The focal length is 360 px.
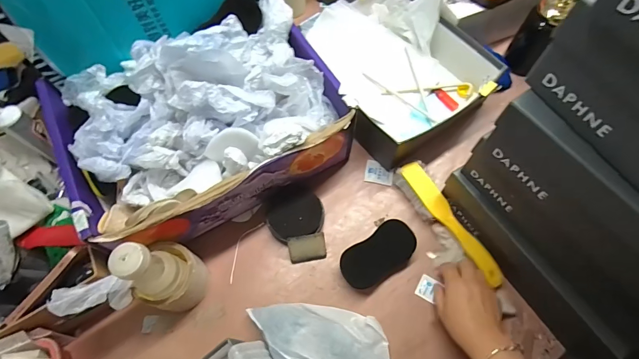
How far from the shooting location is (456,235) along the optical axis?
56.1 centimetres

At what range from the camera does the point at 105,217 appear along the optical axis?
48.0cm

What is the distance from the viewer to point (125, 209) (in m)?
0.498

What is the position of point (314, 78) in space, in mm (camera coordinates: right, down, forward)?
(-8, -158, 561)

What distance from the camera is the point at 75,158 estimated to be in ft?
1.608

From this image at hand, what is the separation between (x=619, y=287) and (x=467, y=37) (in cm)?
46.6

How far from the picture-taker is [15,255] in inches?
19.17

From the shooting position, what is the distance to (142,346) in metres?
0.528

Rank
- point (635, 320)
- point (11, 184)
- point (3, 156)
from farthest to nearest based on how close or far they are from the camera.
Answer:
1. point (3, 156)
2. point (11, 184)
3. point (635, 320)

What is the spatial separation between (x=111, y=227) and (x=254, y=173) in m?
0.199

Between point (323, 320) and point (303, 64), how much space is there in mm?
363

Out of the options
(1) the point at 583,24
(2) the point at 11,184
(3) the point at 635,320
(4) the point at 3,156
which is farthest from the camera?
(4) the point at 3,156

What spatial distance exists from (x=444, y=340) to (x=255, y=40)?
0.553 metres

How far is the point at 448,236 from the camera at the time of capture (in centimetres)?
57.1

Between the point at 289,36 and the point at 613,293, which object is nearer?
the point at 613,293

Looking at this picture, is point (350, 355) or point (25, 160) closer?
point (350, 355)

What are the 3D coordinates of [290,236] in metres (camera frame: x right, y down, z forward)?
(-0.045, 0.091, 0.570)

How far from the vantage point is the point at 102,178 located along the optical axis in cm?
48.3

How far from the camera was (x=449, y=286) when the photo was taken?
0.491 metres

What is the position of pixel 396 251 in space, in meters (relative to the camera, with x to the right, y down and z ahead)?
(0.121, 0.113, 0.564)

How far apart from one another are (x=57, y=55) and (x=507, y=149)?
657 millimetres

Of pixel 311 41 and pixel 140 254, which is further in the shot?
pixel 311 41

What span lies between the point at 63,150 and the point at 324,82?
38.2 centimetres
